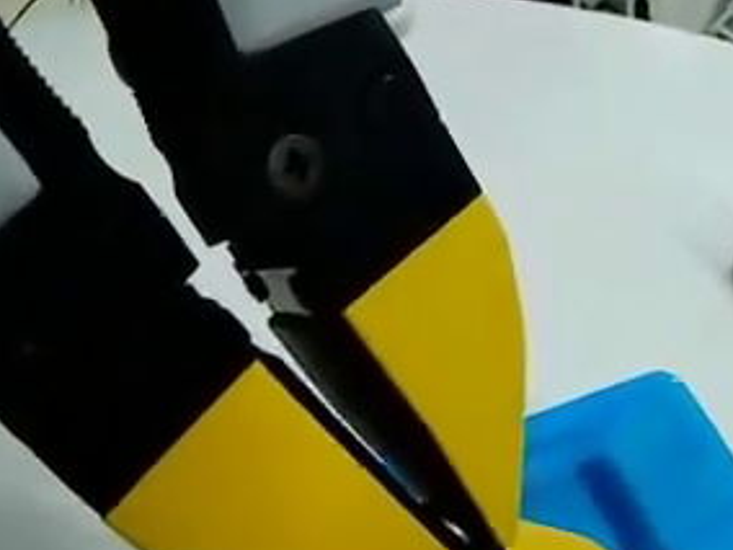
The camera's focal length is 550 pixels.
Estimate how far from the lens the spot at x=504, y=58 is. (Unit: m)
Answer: 0.486 m
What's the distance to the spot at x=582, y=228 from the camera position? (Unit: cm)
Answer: 30.9 cm
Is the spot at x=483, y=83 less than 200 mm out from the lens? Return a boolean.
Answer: false
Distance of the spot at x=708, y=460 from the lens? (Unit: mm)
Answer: 151 mm
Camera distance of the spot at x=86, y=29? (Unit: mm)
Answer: 437 mm
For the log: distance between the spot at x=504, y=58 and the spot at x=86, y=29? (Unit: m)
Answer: 0.409 m
